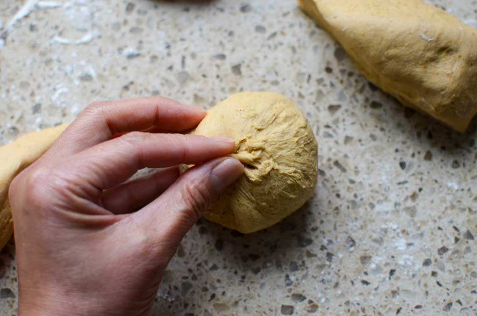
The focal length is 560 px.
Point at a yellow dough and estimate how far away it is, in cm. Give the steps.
Location: (263, 159)
Edge pixels: (262, 92), (263, 228)
Span in the image = √((263 - 262)² + (228 - 92)²) = 136 px
True span ≈ 7.2 cm
Depth = focal length × true span / span in the image = 560 × 7.2 / 136 = 29.6 cm
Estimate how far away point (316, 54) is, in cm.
36.4
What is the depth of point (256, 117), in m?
0.297
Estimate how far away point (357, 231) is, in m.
0.342
